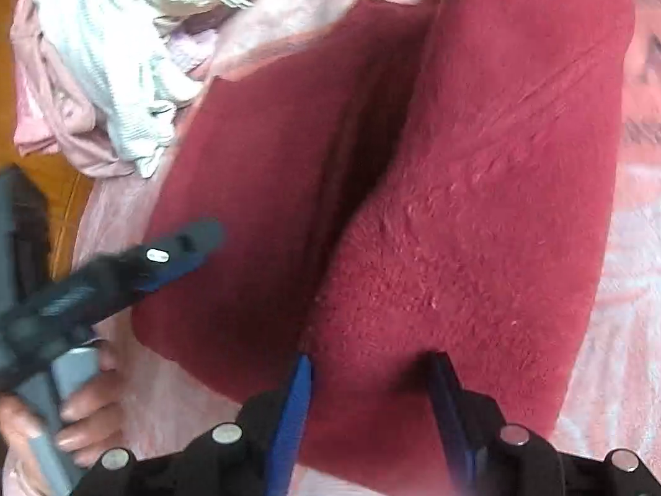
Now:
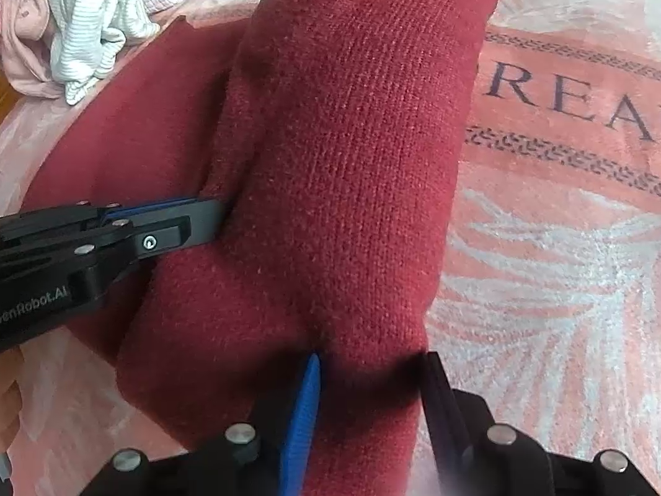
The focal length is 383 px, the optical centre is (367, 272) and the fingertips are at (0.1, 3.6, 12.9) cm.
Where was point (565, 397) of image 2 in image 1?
[629, 383]
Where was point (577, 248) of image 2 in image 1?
[628, 231]
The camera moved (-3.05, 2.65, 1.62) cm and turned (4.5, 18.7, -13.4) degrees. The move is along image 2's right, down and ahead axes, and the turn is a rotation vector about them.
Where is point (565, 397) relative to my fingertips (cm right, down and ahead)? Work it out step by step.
Same point in image 1: (629, 383)
Lens distortion: too large to triangulate
Depth by eye: about 13.5 cm
Right of the camera: about 8.1 cm
Down from the camera: about 5.1 cm
Offset = (right, down, depth) - fingertips = (8.1, 5.1, 13.5) - (0.1, 3.6, 12.9) = (8.0, 1.5, 0.6) cm
Between the fingers? no
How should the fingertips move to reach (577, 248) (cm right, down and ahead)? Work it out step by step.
Same point in image 1: (628, 231)
Lens distortion: too large to triangulate
Depth by eye: about 15.6 cm
Right of the camera: about 9.6 cm
Down from the camera: about -1.1 cm
Offset = (right, down, depth) - fingertips = (9.6, -1.1, 15.6) - (0.1, 3.6, 12.9) = (9.5, -4.7, 2.7) cm
Between the fingers? no
